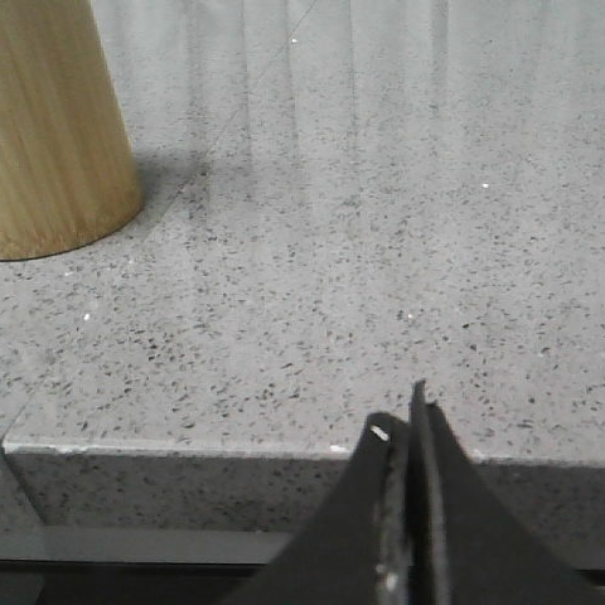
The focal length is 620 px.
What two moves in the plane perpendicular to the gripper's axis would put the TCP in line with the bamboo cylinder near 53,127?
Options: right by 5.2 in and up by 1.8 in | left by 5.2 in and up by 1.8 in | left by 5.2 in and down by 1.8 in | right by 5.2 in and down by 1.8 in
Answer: left by 5.2 in and up by 1.8 in
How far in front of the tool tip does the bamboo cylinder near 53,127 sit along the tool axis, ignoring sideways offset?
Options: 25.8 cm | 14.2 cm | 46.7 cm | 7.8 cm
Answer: 14.2 cm
